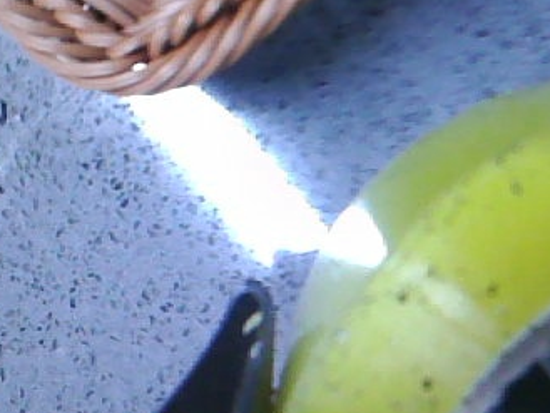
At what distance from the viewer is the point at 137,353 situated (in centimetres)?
24.2

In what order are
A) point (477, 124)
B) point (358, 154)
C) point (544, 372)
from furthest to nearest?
point (358, 154)
point (477, 124)
point (544, 372)

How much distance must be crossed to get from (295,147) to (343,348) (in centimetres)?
14.9

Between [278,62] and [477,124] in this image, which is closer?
[477,124]

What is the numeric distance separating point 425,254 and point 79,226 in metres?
0.179

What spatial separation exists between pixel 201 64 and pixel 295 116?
2.62 inches

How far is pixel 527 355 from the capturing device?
7.6 cm

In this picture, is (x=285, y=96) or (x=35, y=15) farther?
(x=285, y=96)

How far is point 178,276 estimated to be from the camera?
0.238m

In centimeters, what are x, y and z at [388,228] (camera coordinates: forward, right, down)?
(9.2, 1.3, 0.2)

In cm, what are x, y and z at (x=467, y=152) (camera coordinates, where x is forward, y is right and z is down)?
(9.6, 2.3, -0.6)

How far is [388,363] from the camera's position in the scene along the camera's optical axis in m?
0.080

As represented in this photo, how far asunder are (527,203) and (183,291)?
178mm

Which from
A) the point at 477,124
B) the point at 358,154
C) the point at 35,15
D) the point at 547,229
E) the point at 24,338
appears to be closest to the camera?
the point at 547,229

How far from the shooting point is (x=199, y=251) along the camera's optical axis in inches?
9.31

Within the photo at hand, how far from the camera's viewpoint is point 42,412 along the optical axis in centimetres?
24.8

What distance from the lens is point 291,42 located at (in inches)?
8.99

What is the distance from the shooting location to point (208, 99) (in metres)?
0.234

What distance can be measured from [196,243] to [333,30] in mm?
72

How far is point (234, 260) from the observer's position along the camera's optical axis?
9.24 inches

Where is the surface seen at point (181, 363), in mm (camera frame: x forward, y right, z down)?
(240, -26, 44)

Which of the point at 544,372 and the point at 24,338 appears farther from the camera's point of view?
the point at 24,338

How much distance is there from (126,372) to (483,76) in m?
0.131
